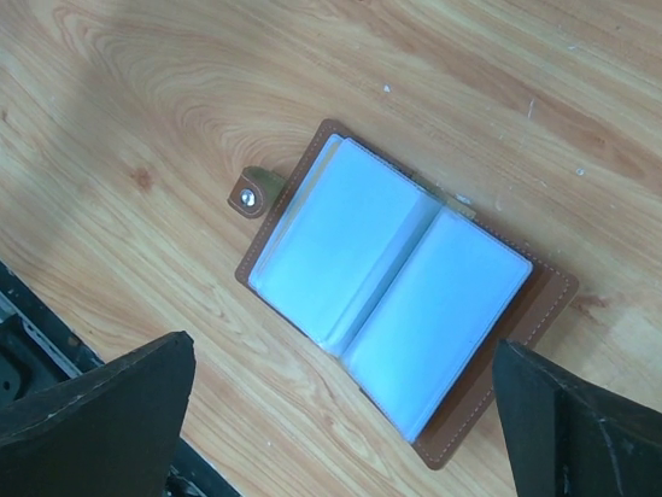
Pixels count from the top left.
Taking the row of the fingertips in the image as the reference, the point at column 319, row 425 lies below it.
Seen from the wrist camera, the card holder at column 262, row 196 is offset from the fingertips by 4.5 cm to the left.
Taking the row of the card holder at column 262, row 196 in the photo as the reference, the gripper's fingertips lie below it.
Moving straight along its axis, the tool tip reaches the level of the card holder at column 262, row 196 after 12.1 cm.
